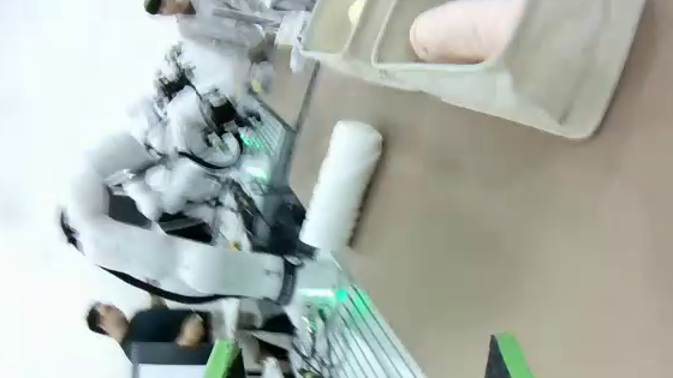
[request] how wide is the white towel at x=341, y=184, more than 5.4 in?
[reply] no
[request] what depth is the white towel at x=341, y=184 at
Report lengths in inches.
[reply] I'd estimate 27.0 in.
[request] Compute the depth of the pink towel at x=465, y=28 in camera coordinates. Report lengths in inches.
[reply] About 16.6 in.
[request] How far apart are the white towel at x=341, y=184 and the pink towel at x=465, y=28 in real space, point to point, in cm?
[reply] Somewhere around 33.1 cm.
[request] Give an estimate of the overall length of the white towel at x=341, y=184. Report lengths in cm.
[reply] 21.9 cm.
